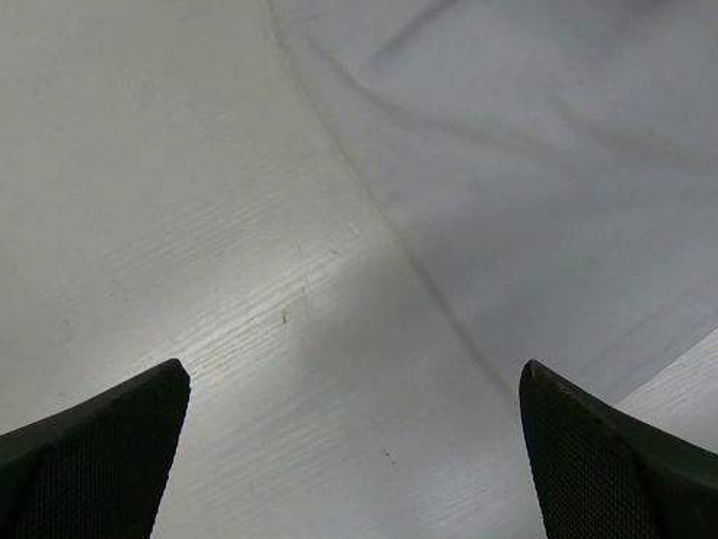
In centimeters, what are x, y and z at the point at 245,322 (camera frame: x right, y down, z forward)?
(-6.8, 3.2, 34.3)

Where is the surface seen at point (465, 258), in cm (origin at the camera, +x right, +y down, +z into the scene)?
(6.4, -0.6, 34.5)

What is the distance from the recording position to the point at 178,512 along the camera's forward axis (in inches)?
13.32

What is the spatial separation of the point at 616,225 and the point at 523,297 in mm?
73

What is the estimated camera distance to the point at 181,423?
0.14m

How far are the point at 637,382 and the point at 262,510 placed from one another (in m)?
0.24

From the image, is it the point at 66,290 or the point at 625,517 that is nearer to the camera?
the point at 625,517

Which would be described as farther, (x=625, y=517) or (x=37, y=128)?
(x=37, y=128)

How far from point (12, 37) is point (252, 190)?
16.7cm

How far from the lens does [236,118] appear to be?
0.35 meters

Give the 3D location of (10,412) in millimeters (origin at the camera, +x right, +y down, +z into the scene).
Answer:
(-208, 86, 339)

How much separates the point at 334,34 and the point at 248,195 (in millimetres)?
109

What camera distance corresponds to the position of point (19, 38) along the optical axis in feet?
1.14

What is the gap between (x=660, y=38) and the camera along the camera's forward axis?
1.148 feet

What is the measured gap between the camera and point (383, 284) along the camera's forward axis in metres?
0.34

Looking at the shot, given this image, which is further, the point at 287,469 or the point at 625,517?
the point at 287,469

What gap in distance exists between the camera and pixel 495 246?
345 millimetres

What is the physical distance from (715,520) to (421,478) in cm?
29.8

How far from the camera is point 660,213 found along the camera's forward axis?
1.138 feet

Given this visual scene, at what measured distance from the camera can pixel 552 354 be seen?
344 millimetres

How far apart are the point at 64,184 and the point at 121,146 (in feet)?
0.13
